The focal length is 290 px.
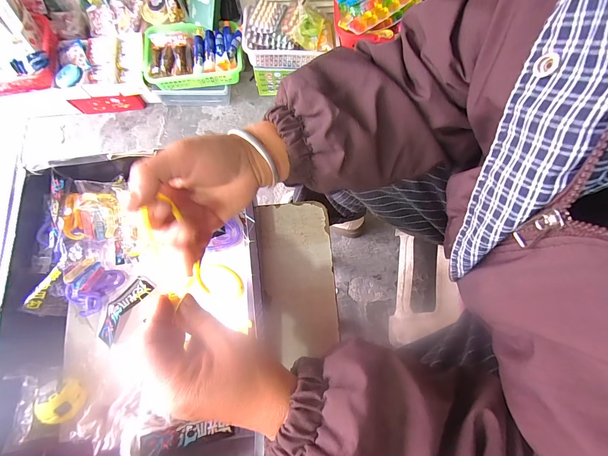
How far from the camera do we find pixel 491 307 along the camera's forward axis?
7.97 inches

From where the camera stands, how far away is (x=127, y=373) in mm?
343

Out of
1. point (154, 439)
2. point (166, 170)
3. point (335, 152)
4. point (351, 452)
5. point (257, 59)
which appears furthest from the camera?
point (257, 59)

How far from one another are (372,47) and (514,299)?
0.253m

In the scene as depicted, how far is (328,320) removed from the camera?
1.171ft

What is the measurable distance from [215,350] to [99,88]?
3.068 ft

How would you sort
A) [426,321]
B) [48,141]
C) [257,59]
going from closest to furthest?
[426,321], [257,59], [48,141]

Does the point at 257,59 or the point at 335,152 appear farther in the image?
the point at 257,59

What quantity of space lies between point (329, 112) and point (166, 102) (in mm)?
882

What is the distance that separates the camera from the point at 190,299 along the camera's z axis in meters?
0.236

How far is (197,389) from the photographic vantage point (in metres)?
0.190

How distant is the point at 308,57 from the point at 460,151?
66.7 cm

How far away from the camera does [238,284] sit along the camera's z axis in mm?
374

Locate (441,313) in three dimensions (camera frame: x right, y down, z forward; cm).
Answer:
(24.8, 15.4, 52.3)

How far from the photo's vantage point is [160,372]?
18.9 cm

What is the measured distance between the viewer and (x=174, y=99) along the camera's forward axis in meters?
0.923

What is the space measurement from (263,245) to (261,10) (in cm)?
77.4

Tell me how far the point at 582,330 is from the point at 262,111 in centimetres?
91.4

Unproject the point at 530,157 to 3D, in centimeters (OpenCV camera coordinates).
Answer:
(11.7, -3.7, 15.1)

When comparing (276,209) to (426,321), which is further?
(426,321)

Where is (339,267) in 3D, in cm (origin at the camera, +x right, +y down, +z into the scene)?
(9.8, 10.9, 80.2)

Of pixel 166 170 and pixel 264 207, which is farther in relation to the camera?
pixel 264 207

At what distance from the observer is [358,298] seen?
77.7 centimetres
